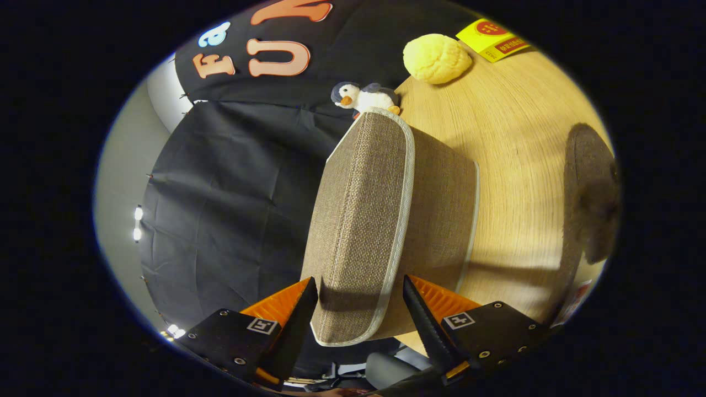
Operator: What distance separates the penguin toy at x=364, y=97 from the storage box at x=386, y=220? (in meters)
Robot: 0.479
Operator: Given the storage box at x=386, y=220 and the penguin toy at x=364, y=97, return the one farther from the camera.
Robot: penguin toy
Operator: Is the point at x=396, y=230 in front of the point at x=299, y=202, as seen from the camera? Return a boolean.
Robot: True
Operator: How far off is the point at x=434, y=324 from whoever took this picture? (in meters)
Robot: 0.071
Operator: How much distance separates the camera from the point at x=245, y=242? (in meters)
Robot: 0.739
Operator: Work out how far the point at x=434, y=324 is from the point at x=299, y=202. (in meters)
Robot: 0.845
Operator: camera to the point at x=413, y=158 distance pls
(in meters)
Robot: 0.142
